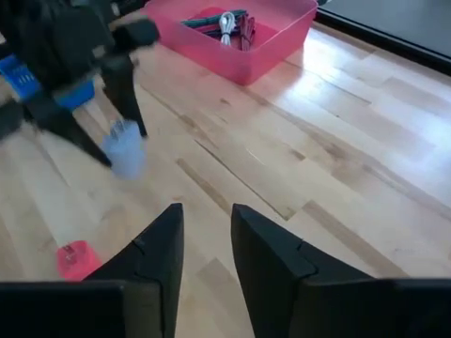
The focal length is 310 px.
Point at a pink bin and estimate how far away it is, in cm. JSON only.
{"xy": [284, 17], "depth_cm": 54.6}
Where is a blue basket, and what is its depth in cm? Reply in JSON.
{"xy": [17, 74], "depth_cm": 49.5}
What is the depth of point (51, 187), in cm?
41.3
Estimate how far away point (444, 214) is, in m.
0.329
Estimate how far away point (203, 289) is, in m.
0.311
